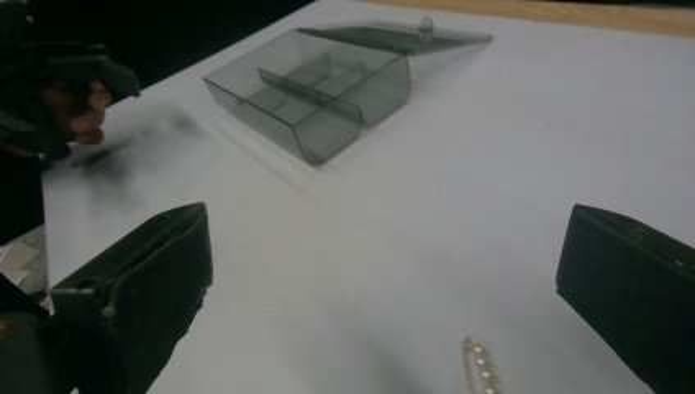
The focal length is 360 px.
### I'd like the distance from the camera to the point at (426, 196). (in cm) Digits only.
23.9

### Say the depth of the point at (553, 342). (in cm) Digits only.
15.8

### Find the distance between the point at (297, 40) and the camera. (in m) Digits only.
0.418

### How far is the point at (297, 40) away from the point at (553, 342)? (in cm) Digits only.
39.1

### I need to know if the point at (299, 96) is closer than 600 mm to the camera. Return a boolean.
True

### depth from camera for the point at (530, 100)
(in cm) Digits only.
28.2

